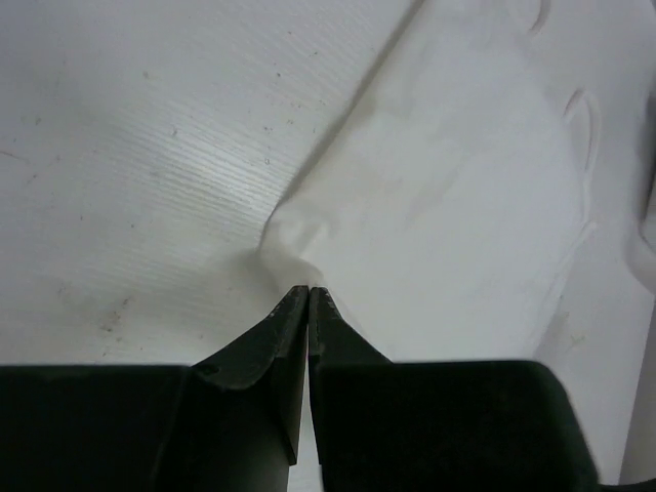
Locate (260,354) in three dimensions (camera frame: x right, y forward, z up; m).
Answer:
(-0.012, 0.084, -0.021)

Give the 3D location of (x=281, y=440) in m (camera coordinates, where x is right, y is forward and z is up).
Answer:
(-0.007, 0.074, -0.035)

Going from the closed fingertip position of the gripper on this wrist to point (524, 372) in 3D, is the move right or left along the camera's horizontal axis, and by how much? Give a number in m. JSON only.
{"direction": "right", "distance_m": 0.022}

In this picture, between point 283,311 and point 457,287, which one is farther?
point 457,287

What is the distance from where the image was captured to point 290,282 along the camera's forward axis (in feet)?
0.74

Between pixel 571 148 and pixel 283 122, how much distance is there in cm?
36.3

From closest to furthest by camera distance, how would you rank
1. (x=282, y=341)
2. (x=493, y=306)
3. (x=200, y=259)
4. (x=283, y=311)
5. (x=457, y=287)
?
(x=282, y=341) < (x=283, y=311) < (x=200, y=259) < (x=457, y=287) < (x=493, y=306)

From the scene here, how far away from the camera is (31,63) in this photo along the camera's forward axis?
0.15m

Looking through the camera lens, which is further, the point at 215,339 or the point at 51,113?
the point at 215,339

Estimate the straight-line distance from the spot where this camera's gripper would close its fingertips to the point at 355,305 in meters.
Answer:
0.11

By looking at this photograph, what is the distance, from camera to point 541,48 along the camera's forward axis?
0.37 m

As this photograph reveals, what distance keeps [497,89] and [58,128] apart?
1.047 ft

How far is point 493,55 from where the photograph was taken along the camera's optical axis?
0.32 m

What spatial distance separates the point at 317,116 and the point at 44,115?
0.429ft

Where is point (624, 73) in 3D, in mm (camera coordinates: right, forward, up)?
(383, 498, 225)

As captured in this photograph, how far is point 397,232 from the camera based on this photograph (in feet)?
0.89

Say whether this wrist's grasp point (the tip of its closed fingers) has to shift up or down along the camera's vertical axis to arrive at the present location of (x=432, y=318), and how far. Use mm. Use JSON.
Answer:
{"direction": "down", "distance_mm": 34}

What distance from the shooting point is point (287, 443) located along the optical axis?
3.34 inches

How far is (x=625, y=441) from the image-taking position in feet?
2.14

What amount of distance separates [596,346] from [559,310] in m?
0.15

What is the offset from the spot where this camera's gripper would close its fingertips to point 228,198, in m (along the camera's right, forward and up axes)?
(-0.041, 0.050, 0.043)

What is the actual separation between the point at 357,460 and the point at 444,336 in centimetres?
30.9

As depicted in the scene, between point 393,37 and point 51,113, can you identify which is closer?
point 51,113

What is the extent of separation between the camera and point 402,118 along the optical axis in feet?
0.88

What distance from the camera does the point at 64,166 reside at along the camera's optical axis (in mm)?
157

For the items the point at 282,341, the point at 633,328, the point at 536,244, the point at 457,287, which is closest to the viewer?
the point at 282,341

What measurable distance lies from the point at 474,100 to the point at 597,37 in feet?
0.83
